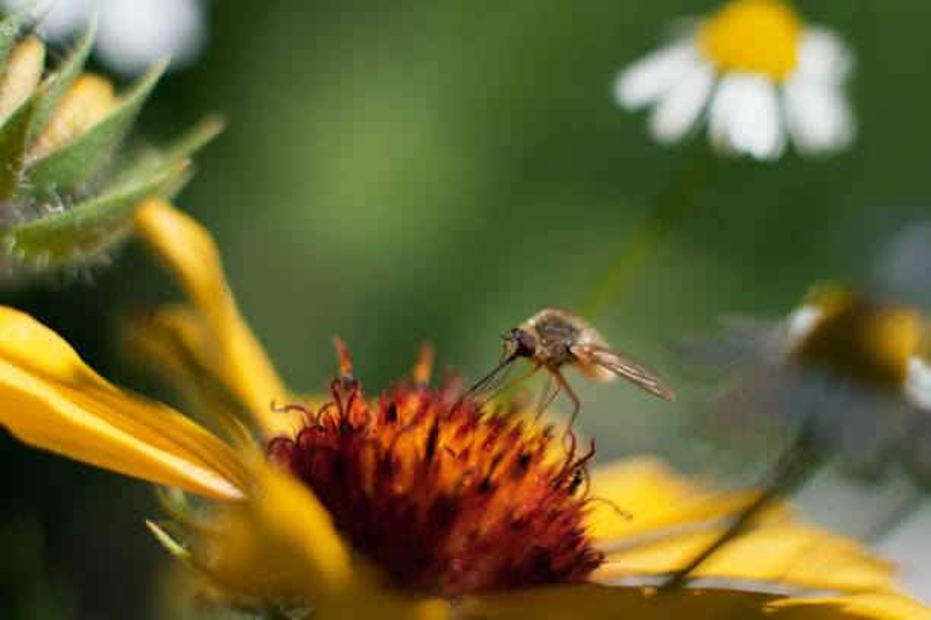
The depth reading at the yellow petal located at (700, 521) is 122 millimeters.
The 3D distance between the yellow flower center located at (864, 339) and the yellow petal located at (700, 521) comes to 24 millimeters.
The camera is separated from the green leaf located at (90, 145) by 97 millimeters.
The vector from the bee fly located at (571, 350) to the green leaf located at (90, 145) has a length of 34 millimeters.
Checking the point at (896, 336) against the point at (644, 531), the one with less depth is the point at (896, 336).
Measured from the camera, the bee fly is 112 millimeters away.
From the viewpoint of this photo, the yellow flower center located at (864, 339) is 103 millimeters away.
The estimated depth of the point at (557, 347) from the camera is 112 millimeters.
